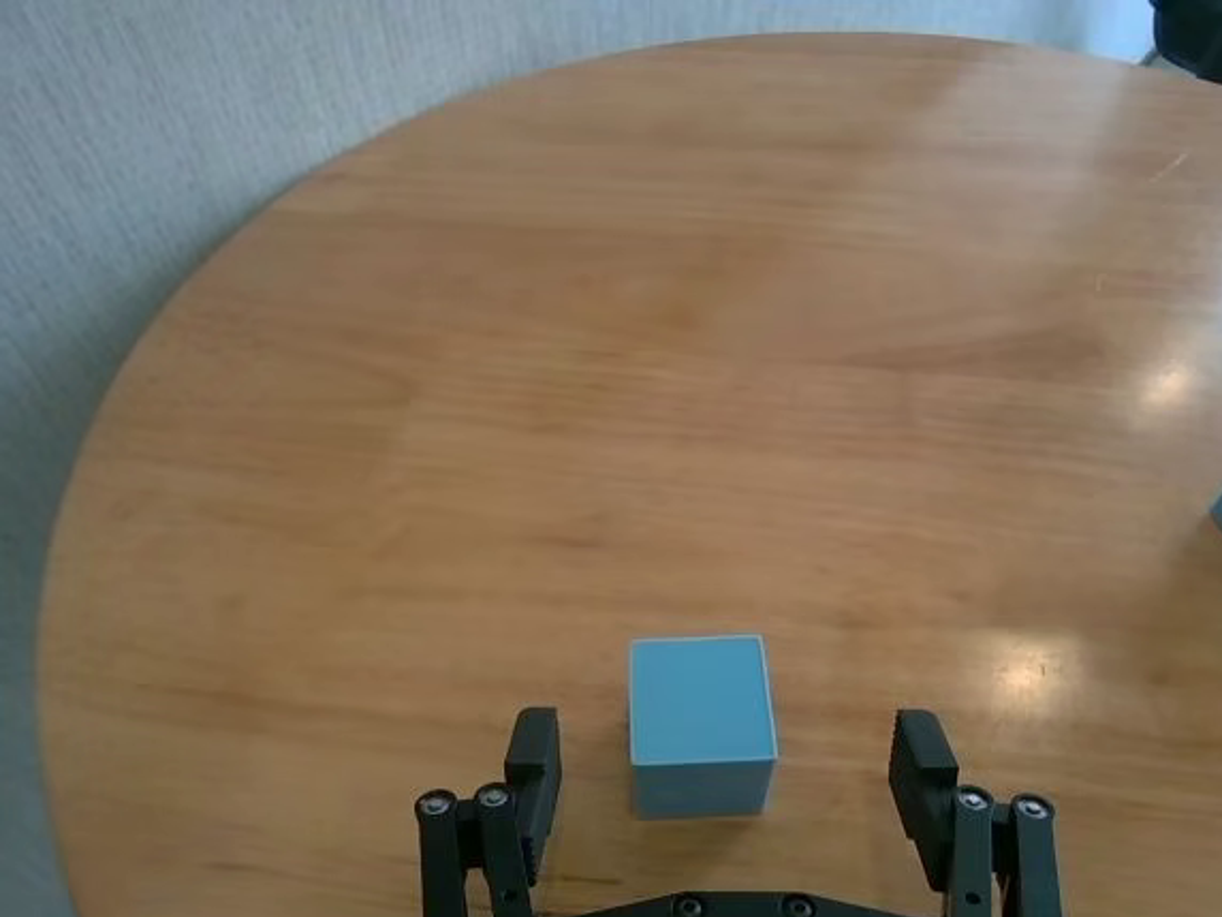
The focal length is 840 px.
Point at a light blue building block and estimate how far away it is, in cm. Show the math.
Pixel: (706, 742)
Edges: (699, 637), (706, 814)
Size in pixels = sqrt((706 - 699)^2 + (814 - 637)^2) = 177 px
Physical size ≈ 4.0 cm
Distance = focal length * physical size / size in pixels = 840 * 4.0 / 177 = 19.0 cm
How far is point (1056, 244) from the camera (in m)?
0.348
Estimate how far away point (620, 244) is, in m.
0.349
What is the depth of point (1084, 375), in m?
0.295
